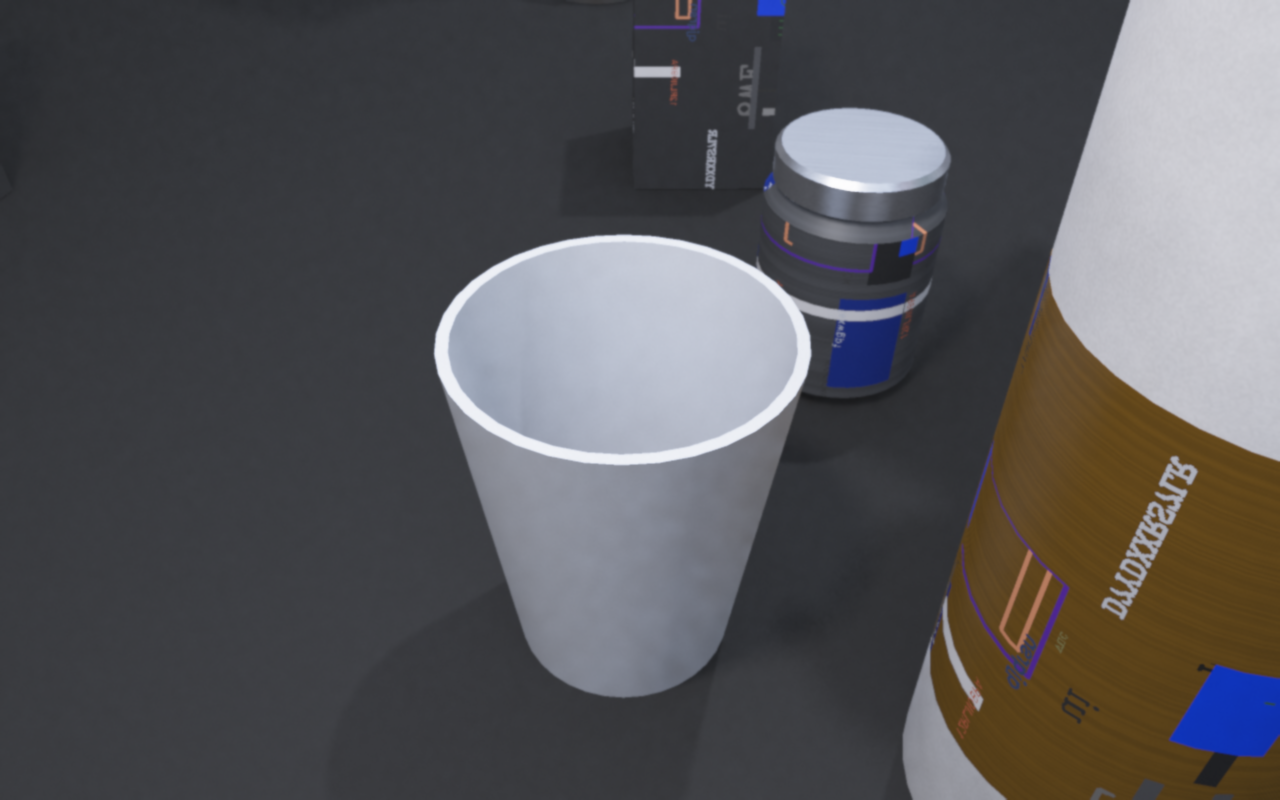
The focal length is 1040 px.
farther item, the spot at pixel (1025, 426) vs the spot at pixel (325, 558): The spot at pixel (325, 558).
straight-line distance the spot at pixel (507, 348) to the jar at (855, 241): 13.1 cm.
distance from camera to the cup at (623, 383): 31.2 cm.
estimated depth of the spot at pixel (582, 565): 25.1 cm.
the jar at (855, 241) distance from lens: 34.8 cm.
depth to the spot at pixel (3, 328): 43.2 cm.
